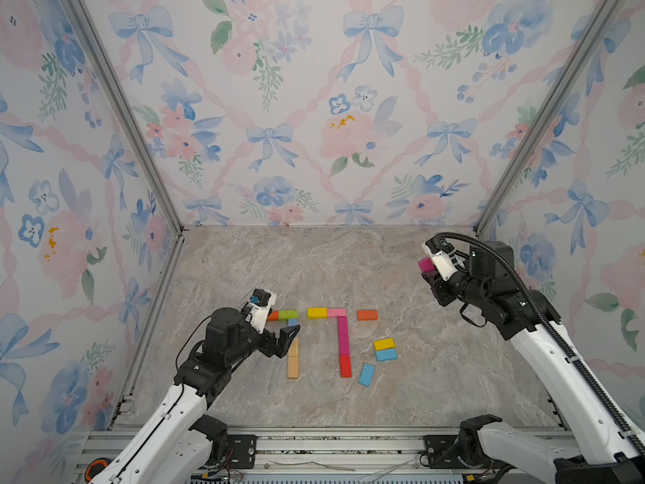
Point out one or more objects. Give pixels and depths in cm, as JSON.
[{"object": "green block", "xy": [283, 315], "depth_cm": 98.3}, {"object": "blue block", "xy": [382, 355], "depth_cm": 91.2}, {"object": "magenta block", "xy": [344, 339], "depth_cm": 94.4}, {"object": "red block", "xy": [346, 369], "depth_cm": 88.6}, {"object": "magenta block", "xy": [343, 327], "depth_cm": 97.0}, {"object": "yellow block", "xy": [312, 313], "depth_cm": 98.7}]
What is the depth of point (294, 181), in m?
1.115
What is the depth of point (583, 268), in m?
0.798
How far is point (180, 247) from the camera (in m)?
1.199
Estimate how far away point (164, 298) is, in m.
1.053
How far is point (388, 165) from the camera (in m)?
1.073
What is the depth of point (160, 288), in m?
1.113
